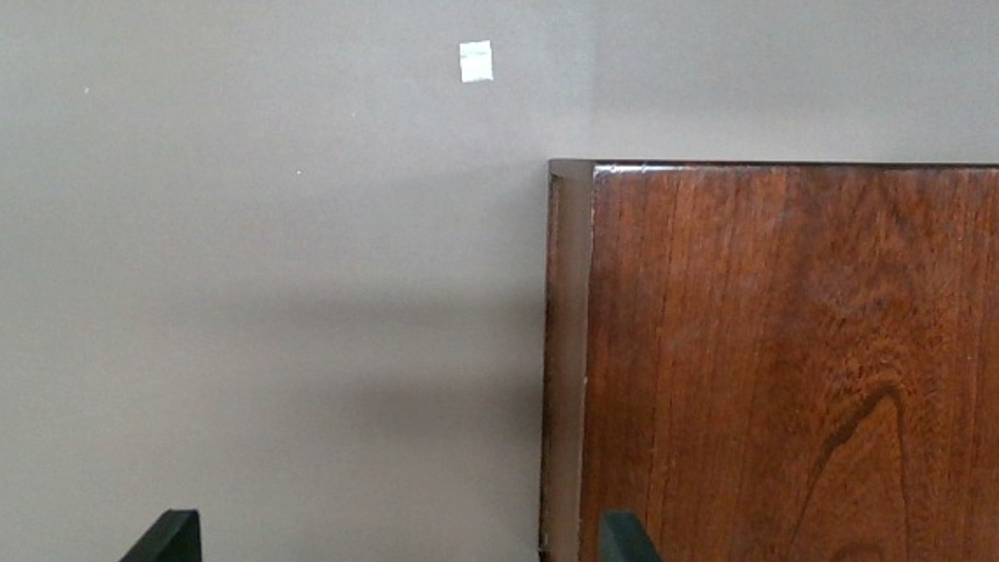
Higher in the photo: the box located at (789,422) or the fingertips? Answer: The box located at (789,422)
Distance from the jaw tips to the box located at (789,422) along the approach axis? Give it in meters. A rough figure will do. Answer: 0.18 meters
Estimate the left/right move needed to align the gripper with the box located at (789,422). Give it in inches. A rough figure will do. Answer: Right by 7 inches
